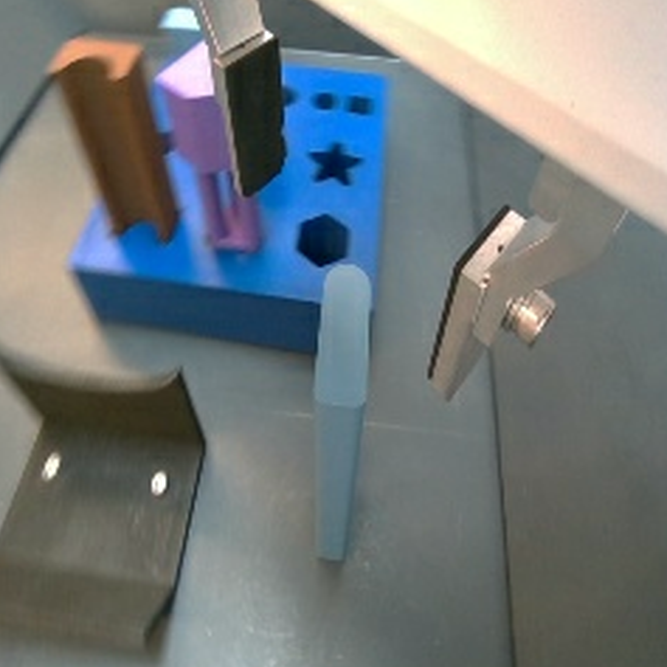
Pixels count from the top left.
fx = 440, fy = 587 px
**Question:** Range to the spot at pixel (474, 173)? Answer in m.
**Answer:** 0.447 m

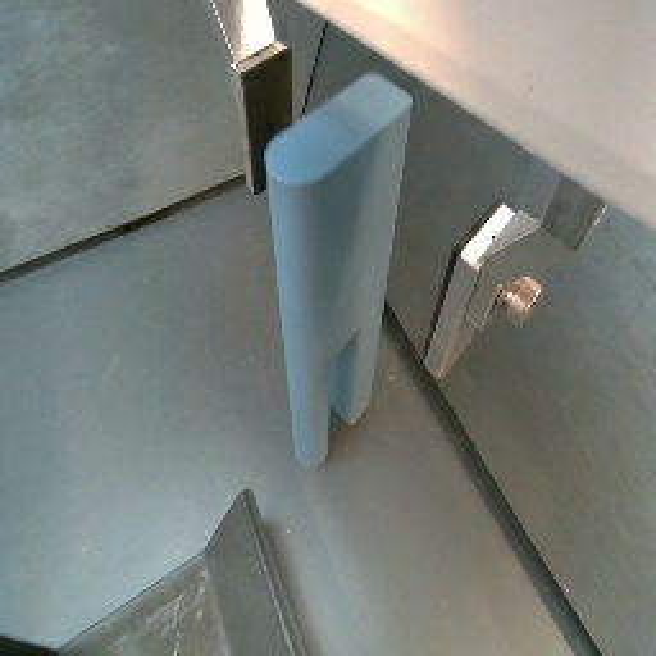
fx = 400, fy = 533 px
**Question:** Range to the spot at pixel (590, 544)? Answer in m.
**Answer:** 0.186 m

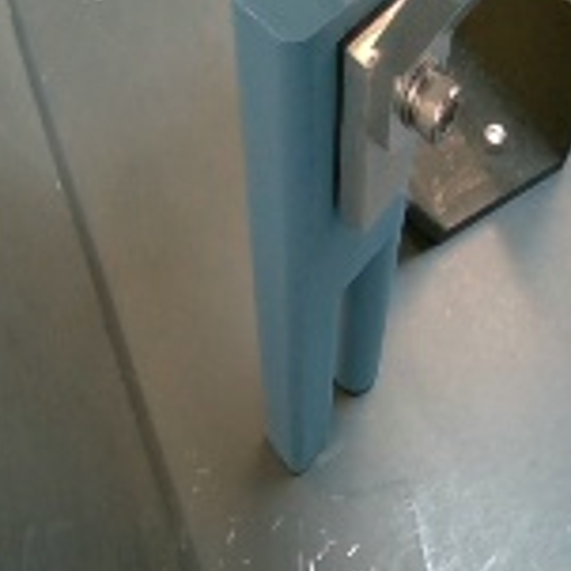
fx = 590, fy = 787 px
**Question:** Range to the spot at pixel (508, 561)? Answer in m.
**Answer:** 0.213 m

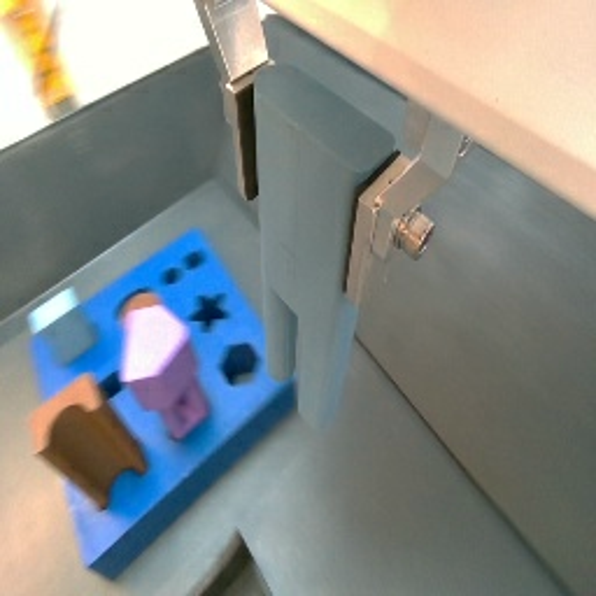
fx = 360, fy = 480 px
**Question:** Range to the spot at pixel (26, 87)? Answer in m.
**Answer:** 0.480 m

